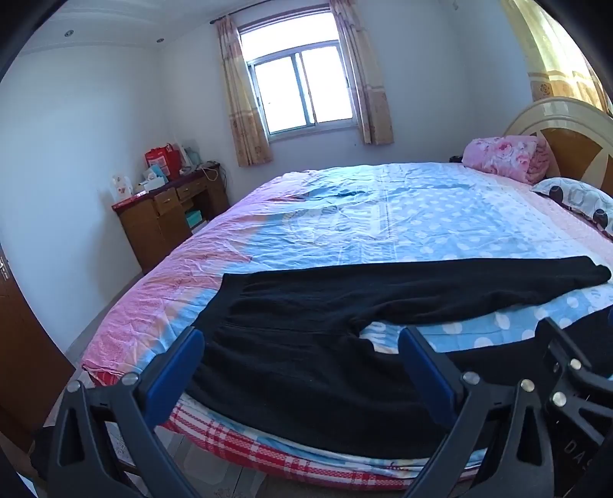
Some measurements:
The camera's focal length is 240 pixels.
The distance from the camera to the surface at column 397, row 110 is 177.0 centimeters.
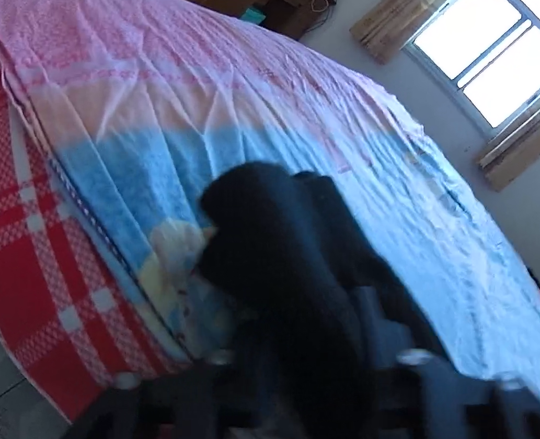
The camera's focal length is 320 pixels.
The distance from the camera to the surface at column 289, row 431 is 9.7 centimeters.
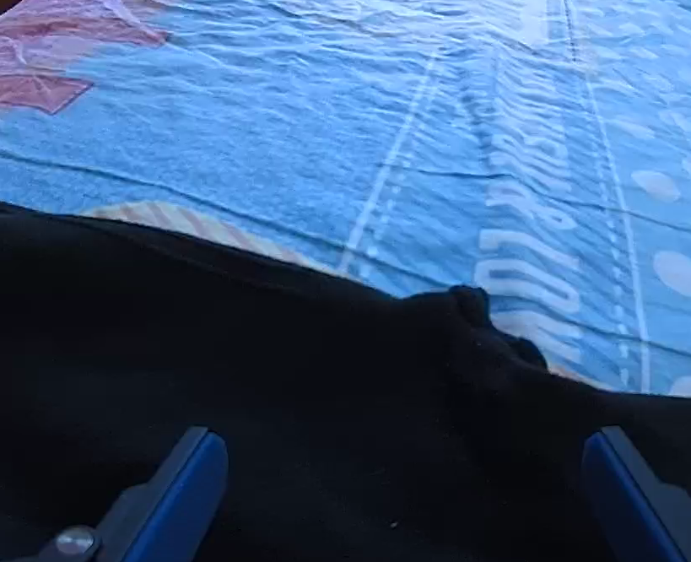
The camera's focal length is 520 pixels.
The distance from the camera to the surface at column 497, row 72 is 33.6 centimeters.
